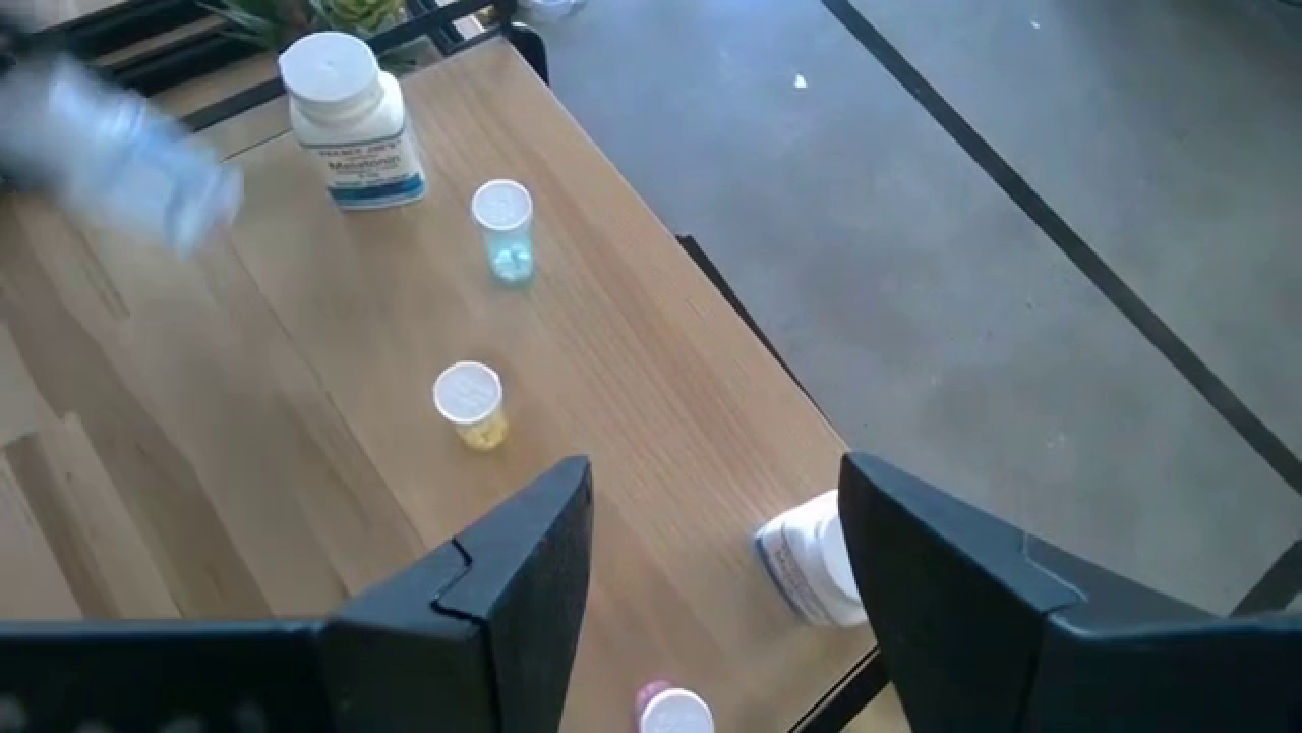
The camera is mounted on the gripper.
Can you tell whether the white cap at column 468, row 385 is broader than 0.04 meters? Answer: no
